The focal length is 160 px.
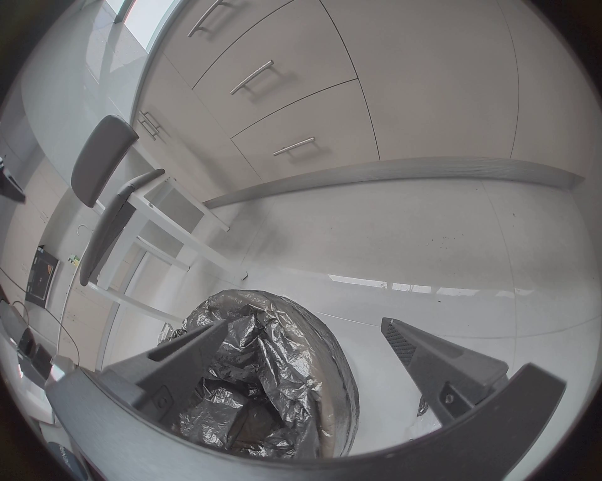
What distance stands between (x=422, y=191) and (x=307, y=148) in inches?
14.73

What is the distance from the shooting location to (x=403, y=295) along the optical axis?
0.296m

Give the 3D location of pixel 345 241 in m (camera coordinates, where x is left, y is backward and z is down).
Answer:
(-0.122, -0.440, -0.002)

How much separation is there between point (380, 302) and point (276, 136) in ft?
1.762

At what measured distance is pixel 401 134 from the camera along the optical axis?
1.045ft

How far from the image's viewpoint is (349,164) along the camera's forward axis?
1.489ft

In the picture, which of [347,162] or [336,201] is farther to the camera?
[336,201]

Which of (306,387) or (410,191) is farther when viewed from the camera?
(410,191)

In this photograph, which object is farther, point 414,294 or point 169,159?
point 169,159

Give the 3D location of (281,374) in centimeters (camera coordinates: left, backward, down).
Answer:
(1.6, -10.1, 10.0)

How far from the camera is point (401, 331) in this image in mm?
67

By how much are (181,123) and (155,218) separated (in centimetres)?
47.4

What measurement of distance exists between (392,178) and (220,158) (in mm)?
677

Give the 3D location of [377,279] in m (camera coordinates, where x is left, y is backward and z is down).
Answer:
(-0.171, -0.342, 0.085)

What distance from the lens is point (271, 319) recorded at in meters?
0.127

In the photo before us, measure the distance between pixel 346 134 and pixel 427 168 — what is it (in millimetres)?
276

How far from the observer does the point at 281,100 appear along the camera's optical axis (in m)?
0.344

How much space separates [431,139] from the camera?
29.0 centimetres

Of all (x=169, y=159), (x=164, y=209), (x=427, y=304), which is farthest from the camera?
(x=164, y=209)

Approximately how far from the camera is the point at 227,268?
49.2 cm

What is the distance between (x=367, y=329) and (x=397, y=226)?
0.266 meters

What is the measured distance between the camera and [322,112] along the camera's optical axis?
34.5cm

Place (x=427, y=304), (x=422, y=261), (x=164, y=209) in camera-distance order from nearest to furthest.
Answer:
(x=427, y=304) → (x=422, y=261) → (x=164, y=209)
